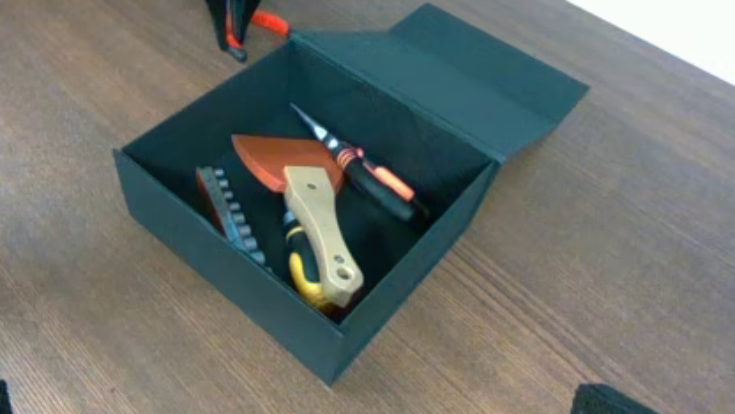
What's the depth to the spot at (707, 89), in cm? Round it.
around 65cm
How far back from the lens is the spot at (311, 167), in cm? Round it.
around 45cm
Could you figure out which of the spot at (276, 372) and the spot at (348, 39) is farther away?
the spot at (348, 39)
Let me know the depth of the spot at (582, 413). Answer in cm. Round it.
around 10cm
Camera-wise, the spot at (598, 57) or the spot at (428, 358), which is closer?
the spot at (428, 358)
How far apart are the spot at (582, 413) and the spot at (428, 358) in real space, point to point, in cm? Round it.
around 32cm
